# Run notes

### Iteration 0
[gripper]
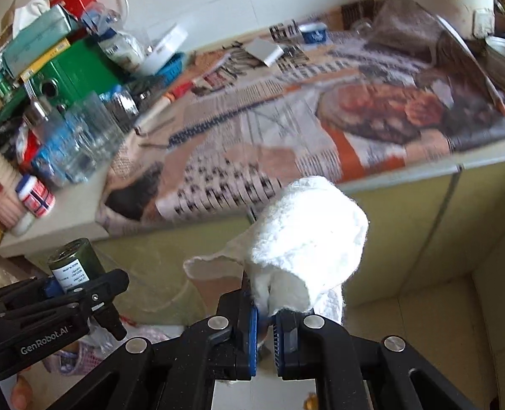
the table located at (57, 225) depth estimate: 381 mm.
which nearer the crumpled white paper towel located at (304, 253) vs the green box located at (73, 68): The crumpled white paper towel.
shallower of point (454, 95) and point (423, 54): Point (454, 95).

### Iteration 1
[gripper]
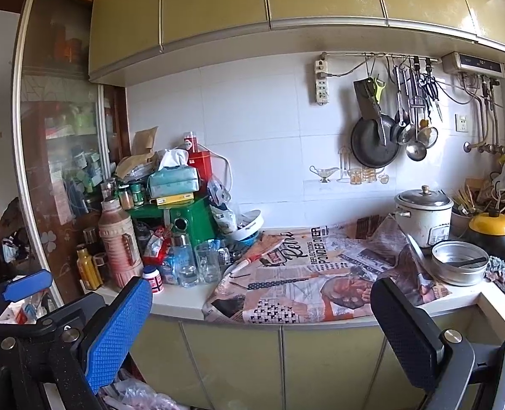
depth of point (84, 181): 984 mm.
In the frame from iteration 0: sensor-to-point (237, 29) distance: 607 mm.
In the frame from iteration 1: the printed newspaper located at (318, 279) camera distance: 807 mm.
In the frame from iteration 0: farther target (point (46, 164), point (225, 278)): Point (46, 164).
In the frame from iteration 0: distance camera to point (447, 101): 283 mm.
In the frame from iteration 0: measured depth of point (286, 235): 99 mm.
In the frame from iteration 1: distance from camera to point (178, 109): 1144 mm.
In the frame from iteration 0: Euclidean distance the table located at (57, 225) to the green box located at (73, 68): 343 mm.
